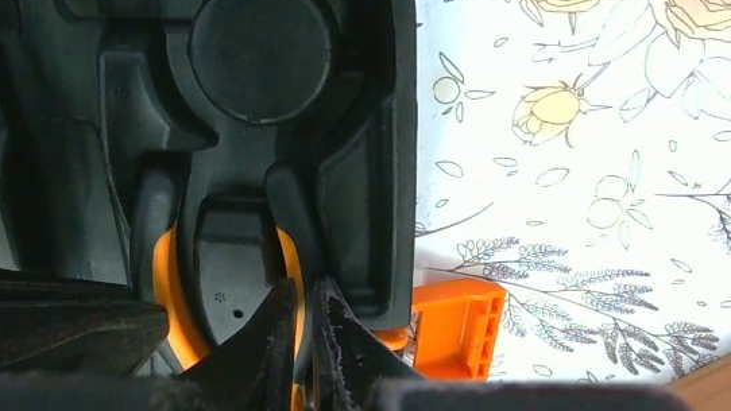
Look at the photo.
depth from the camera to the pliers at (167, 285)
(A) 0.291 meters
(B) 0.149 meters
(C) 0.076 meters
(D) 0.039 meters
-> (B)
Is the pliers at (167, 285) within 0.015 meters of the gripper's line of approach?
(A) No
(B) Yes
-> (A)
